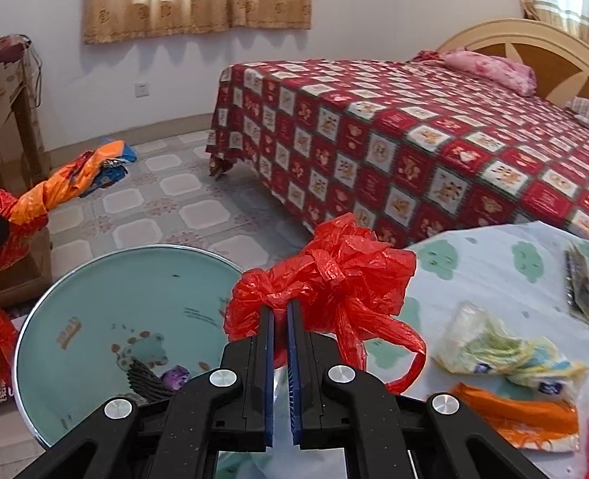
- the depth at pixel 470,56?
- About 174.9 centimeters.
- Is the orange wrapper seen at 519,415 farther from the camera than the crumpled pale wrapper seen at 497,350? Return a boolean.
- false
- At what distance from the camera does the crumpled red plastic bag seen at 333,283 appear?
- About 12.7 centimeters.
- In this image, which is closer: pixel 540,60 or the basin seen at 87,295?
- That's the basin seen at 87,295.
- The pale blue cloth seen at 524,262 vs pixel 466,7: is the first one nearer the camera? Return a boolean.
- true
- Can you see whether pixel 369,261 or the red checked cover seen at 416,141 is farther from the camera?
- Looks like the red checked cover seen at 416,141.
